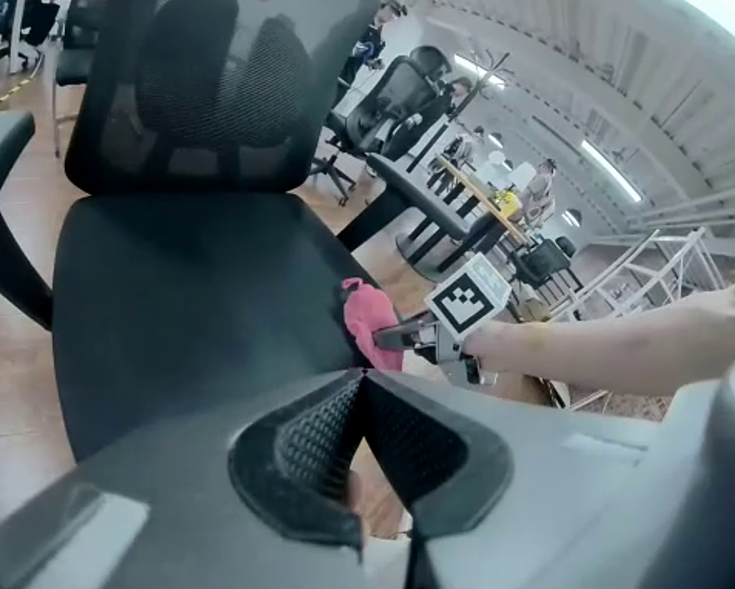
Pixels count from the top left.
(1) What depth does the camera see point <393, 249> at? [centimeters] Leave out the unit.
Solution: 170.3
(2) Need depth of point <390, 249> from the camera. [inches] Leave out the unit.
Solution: 66.1
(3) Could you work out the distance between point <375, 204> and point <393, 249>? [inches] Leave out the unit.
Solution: 51.4
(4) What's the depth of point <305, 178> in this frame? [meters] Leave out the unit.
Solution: 0.485
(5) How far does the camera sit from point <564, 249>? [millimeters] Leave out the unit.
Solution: 2489
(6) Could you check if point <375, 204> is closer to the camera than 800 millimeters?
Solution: Yes
